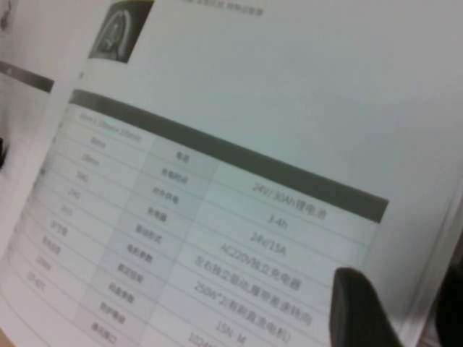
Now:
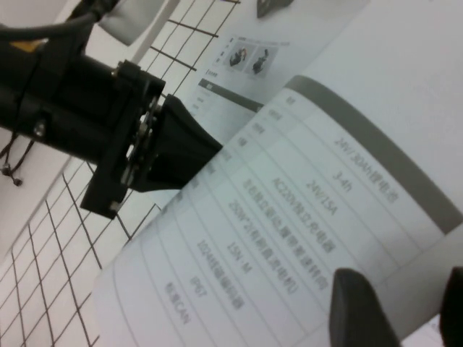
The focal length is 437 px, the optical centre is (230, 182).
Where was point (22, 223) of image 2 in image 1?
out of view
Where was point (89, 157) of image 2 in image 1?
out of view
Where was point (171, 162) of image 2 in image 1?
out of view
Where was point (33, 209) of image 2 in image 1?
out of view
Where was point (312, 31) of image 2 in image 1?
out of view
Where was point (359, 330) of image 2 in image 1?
on the gripper
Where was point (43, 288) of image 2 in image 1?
out of view
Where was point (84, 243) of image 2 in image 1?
out of view
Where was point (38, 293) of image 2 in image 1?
out of view
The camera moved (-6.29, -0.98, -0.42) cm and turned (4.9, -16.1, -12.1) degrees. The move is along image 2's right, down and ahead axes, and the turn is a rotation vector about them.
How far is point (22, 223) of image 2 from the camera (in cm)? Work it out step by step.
In image 1: out of view, so can't triangulate
Estimated depth ≈ 66.6 cm
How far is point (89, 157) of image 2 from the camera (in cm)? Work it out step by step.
In image 1: out of view, so can't triangulate
Estimated depth ≈ 26.6 cm
